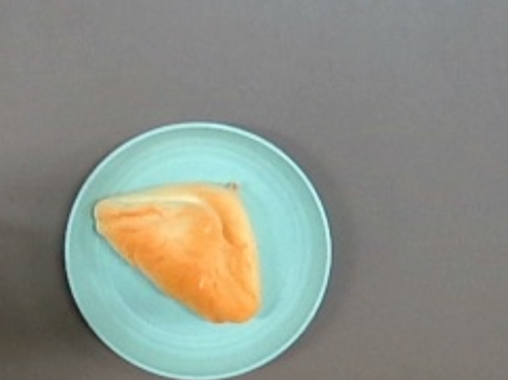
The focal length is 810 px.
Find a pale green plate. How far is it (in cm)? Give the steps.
Position in the image: (135, 318)
Edge pixels: (66, 250), (330, 250)
Apparent span = 330 - 66 = 264 px
True span ≈ 20.0 cm
Depth = focal length * true span / apparent span = 810 * 20.0 / 264 = 61.4 cm
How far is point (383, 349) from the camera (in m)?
0.65
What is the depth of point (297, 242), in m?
0.62
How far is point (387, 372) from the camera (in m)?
0.66
